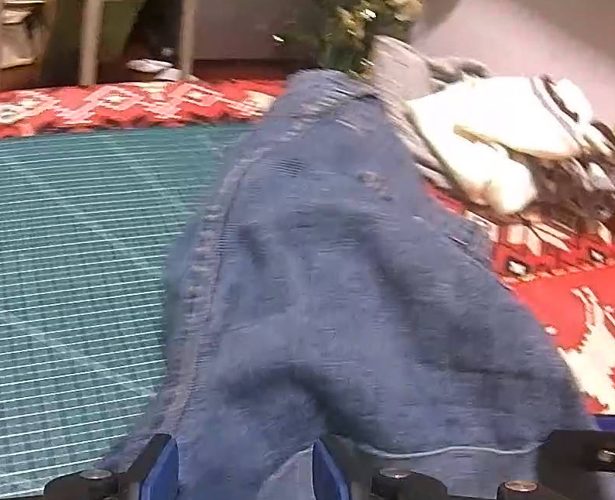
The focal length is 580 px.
Taking depth into account, the green cutting mat located at (48,270) and the point at (585,14) are 132.5 cm apart.
In the real scene, the point at (455,83) and the point at (503,357) are separated by 41.5 cm, point to point.
Out of the green cutting mat located at (48,270) and the point at (493,141), the one further from the camera is the point at (493,141).
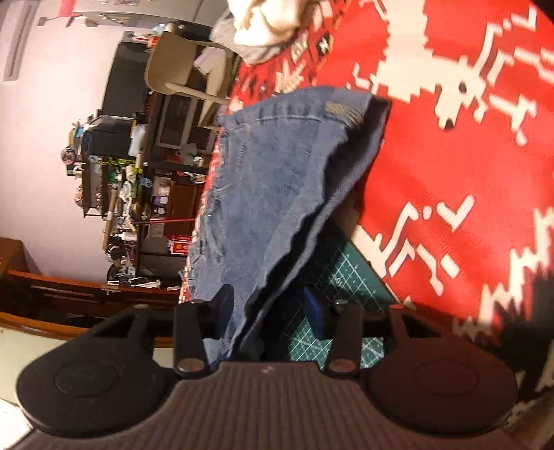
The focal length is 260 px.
Taking depth into account, the mat located at (350,277) and the point at (138,286) are 229.5 cm apart.
In the real scene, the point at (443,124) and the shorts located at (274,194) are separated by 14.1 cm, point to point.
Out of the mat located at (350,277) and the shorts located at (274,194), the one further from the camera is the shorts.
